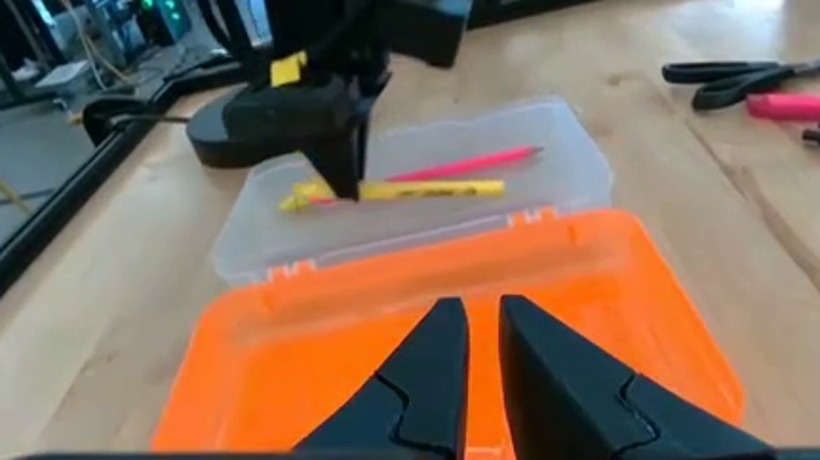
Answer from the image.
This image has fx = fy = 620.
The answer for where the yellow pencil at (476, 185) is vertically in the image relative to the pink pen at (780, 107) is down.
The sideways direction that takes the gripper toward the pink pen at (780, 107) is right.
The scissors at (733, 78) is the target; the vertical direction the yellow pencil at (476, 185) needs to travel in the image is up.
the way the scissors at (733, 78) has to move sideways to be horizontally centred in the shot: left.
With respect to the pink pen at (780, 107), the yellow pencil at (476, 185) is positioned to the left in the frame.
